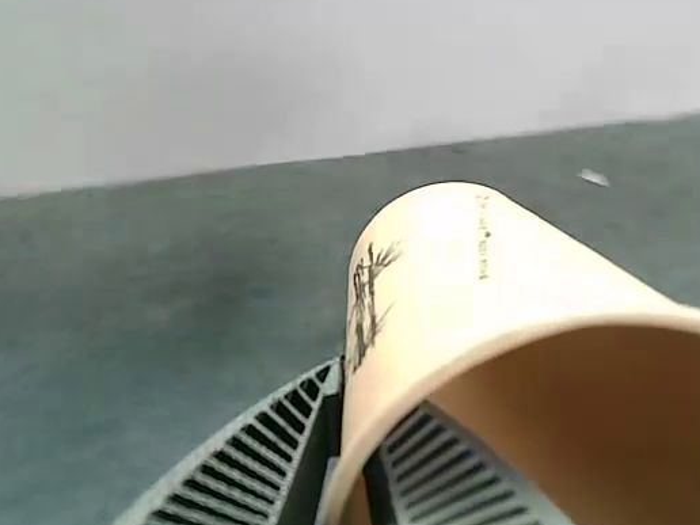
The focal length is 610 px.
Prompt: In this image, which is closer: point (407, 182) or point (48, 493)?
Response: point (48, 493)

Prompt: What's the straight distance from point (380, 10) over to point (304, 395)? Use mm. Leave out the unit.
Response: 296

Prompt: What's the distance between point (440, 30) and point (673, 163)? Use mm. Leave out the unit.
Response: 191

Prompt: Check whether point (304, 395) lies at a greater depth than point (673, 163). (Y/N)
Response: N

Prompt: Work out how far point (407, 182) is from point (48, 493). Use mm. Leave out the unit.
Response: 321

